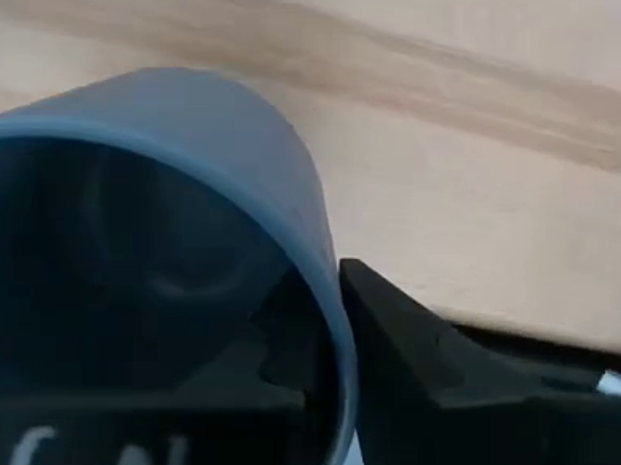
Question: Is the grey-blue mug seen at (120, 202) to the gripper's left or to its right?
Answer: left

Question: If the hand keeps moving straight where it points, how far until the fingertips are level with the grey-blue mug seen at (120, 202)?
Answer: approx. 4.6 cm

